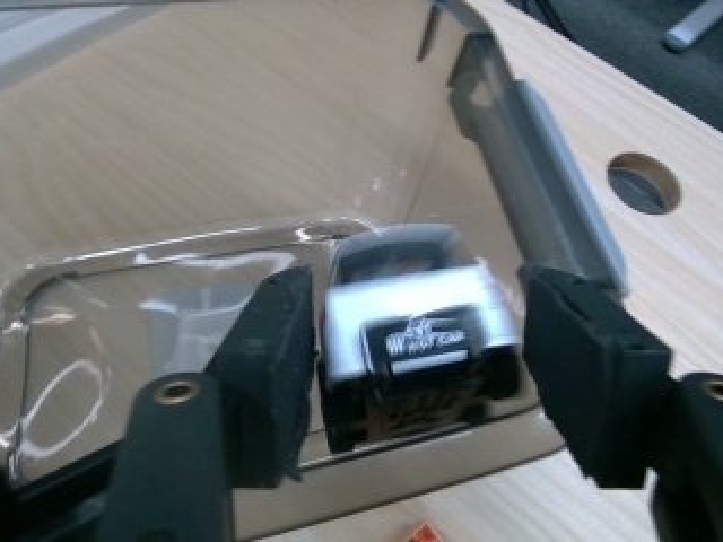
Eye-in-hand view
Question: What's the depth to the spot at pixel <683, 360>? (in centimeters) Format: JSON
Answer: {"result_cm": 25.4}

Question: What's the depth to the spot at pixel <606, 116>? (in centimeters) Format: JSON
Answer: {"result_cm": 33.4}

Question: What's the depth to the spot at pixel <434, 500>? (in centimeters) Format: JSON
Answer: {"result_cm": 21.5}

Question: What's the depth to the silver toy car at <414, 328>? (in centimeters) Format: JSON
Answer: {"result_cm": 9.2}

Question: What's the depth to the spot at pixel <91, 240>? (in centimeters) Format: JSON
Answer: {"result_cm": 26.1}

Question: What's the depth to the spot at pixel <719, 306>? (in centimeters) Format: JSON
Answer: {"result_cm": 27.1}

